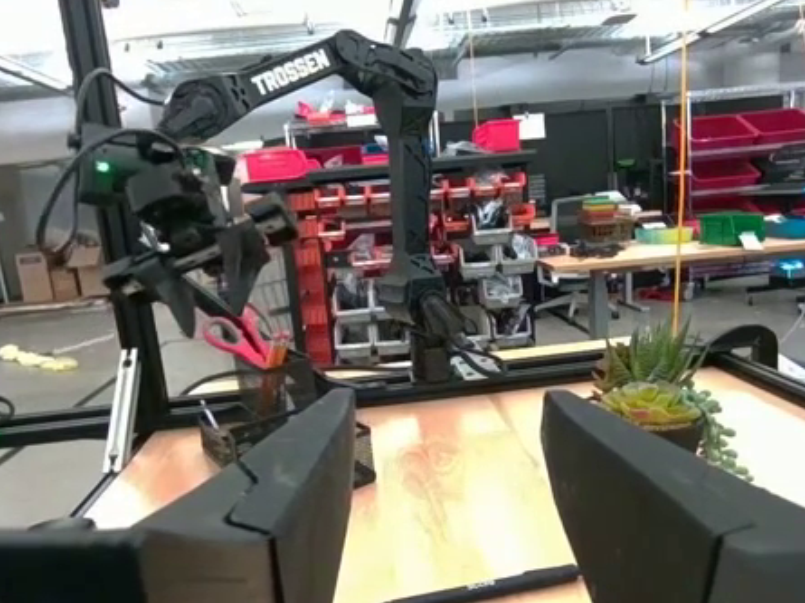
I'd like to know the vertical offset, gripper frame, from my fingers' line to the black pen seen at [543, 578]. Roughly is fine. down by 240mm
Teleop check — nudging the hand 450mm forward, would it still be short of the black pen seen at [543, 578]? no
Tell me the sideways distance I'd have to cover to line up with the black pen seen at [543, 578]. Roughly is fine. right by 88mm
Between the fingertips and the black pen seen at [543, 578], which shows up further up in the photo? the fingertips
